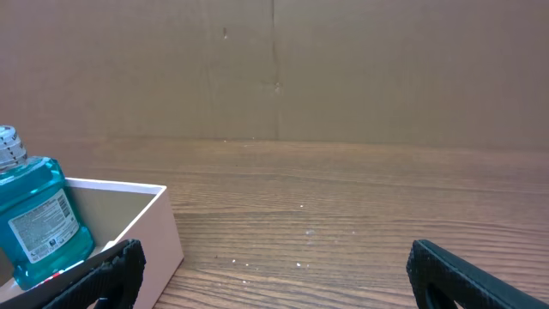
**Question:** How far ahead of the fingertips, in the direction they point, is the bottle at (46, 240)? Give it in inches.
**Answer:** ~6.0 inches

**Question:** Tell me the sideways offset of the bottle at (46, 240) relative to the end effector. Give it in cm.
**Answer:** 23.8 centimeters left

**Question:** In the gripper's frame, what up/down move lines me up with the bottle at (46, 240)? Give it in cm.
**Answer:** 13.3 centimeters down

